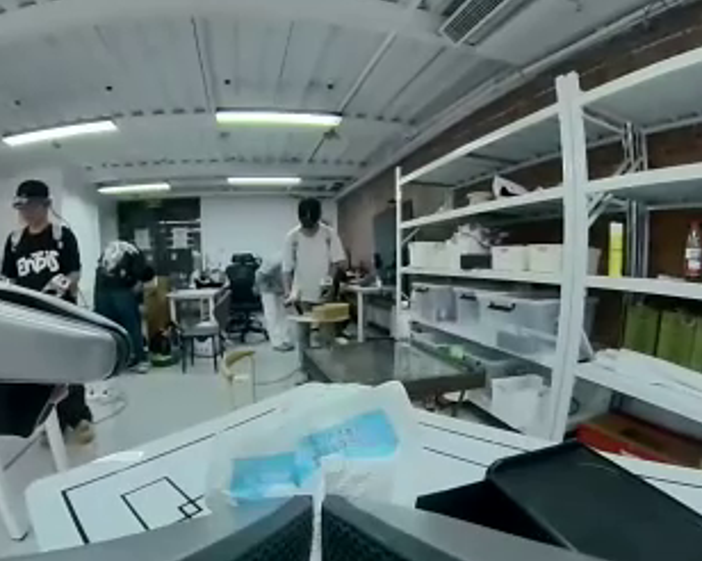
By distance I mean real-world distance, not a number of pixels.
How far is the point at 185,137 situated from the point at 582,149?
4.64 m

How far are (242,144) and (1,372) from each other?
5473 mm

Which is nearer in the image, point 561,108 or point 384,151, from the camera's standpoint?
point 561,108

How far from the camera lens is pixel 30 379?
0.365 feet

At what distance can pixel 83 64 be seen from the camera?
2.30m

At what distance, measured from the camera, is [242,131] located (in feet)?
14.45

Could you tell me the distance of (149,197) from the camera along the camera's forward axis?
536.4 cm

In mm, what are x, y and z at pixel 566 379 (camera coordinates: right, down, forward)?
(1085, 468, 1544)

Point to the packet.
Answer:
(313, 450)

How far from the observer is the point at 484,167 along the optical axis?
2800mm

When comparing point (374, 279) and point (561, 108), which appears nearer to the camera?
point (561, 108)

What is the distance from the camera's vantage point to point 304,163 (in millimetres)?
5773

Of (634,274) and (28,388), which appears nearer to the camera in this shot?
(28,388)

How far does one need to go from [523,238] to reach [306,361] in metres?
2.04

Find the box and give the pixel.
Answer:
(621, 530)

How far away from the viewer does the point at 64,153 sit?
4033mm

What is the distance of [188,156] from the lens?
5108mm

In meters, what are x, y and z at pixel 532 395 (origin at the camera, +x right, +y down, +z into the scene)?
(1.023, 0.618, 1.756)

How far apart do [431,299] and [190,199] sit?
4.64 meters
